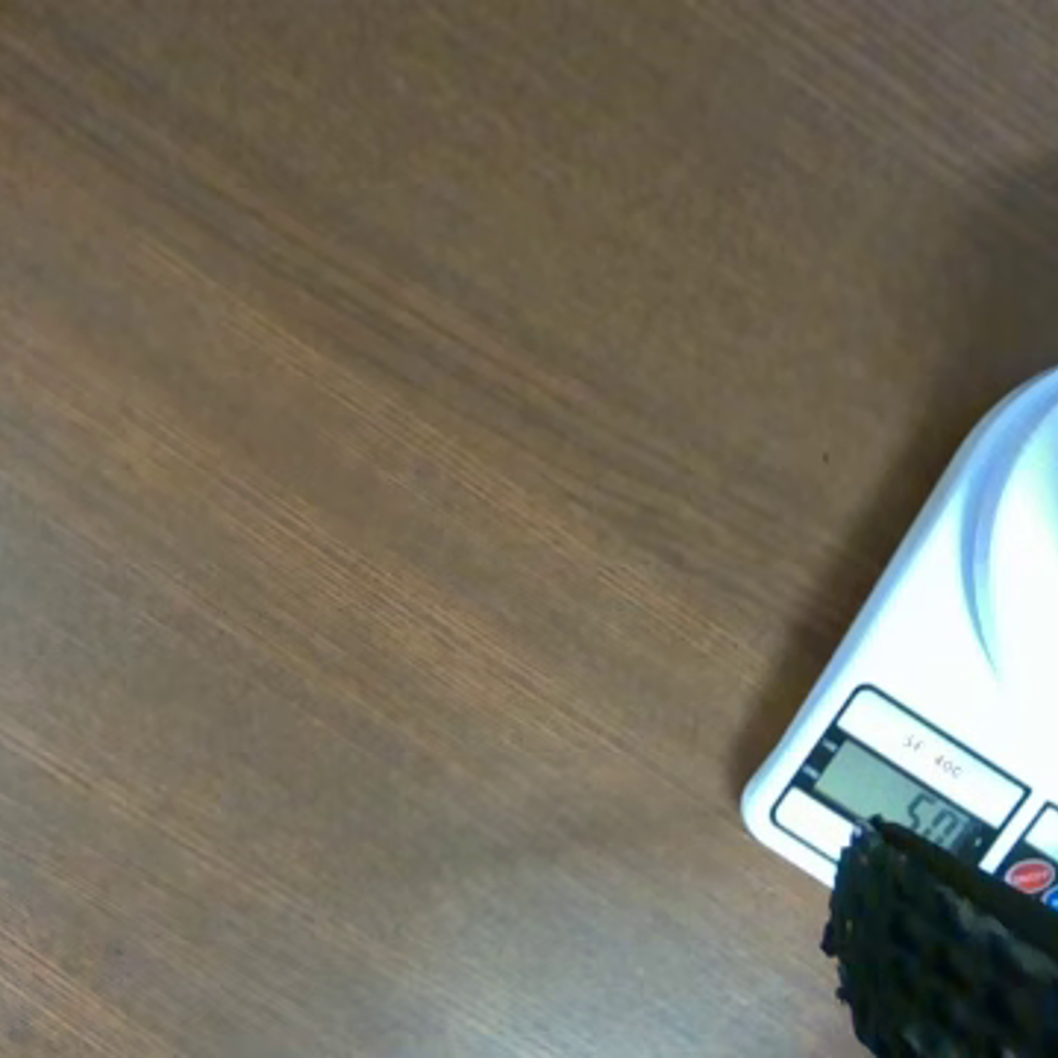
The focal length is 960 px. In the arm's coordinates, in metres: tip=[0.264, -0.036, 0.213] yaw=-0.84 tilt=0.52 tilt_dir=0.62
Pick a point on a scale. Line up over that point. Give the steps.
Scale: pixel (938, 636)
Where the gripper would land: (363, 673)
Gap right in the image ≈ 0.186 m
Gap up in the image ≈ 0.014 m
Image right, in the arm's axes = (cos(yaw), sin(yaw)) = (cos(-0.84), sin(-0.84)) = (0.667, -0.745)
Image up, in the arm's axes = (-sin(yaw), cos(yaw)) = (0.745, 0.667)
Move = gap right × image right + gap up × image up = 0.186 × (0.667, -0.745) + 0.014 × (0.745, 0.667) = (0.134, -0.129) m
Goal = tip + move = (0.264, -0.036) + (0.134, -0.129) = (0.398, -0.165) m
Length of the move = √(0.134² + (-0.129)²) = 0.186 m
Lined up before the move (within 0.02 m)? 0.186 ≥ 0.02, so no
